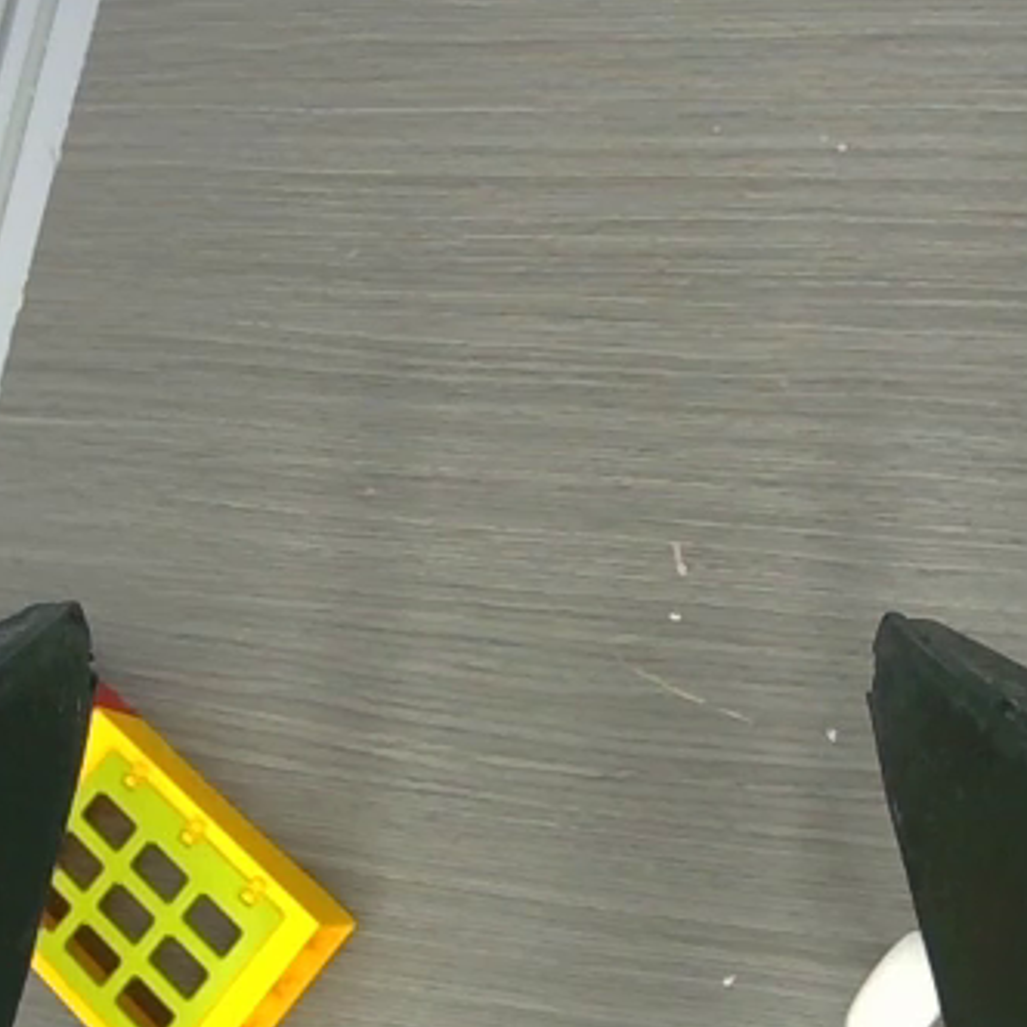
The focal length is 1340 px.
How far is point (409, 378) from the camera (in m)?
0.437
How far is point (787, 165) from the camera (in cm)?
43.1
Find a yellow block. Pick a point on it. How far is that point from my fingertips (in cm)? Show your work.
Where the fingertips would meet: pixel (471, 642), depth ≈ 14.9 cm
Yellow block: pixel (196, 929), depth ≈ 36.4 cm
Ahead = object depth − fingertip depth = 36.4 − 14.9 = 21.5 cm
Right of the fingertips ≈ -8.0 cm
Down from the fingertips ≈ 10.5 cm
Total distance = √(ahead² + right² + down²) = √(21.5² + (-8.0)² + 10.5²) = 25.2 cm
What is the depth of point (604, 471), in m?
0.413
